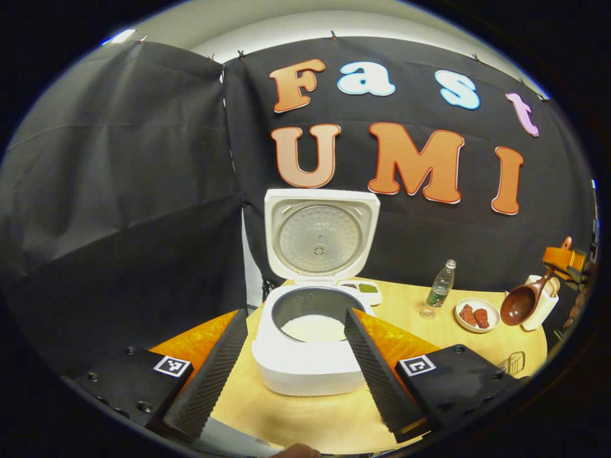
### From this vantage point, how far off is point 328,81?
65.7cm

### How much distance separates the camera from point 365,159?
71.5cm

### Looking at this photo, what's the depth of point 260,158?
96.1cm

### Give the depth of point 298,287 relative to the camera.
49.6cm

